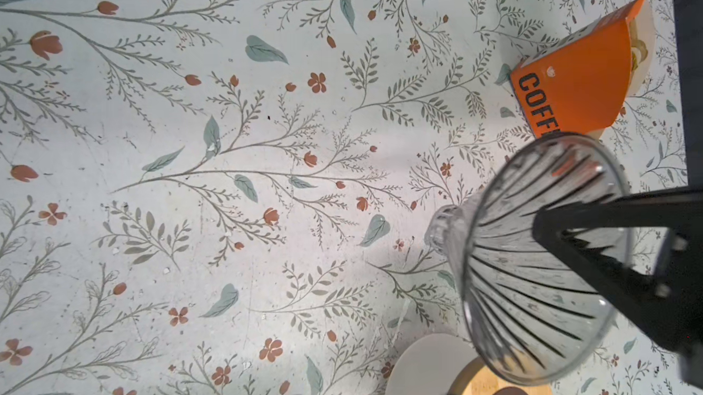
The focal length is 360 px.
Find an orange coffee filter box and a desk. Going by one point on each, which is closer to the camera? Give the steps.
Orange coffee filter box: at (577, 79), depth ≈ 33.9 cm
Desk: at (85, 282), depth ≈ 21.9 cm
Depths: 21.9 < 33.9
Closer to the camera: desk
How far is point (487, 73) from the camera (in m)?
0.379
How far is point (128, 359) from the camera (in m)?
0.227
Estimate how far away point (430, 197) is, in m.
0.338
